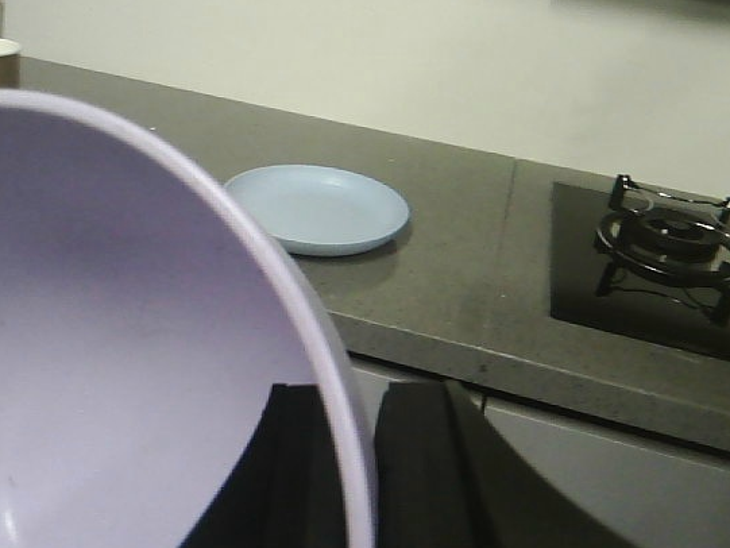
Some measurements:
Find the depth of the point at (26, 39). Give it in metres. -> The point at (26, 39) sits about 1.276 metres away.
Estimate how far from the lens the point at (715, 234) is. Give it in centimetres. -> I'd say 82.0 centimetres.
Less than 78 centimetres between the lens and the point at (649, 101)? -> no
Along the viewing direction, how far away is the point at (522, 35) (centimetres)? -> Around 104.6 centimetres.
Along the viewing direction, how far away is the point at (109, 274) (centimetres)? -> Roughly 14.6 centimetres.
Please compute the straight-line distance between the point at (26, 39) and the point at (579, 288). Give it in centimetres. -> About 113.3 centimetres apart.
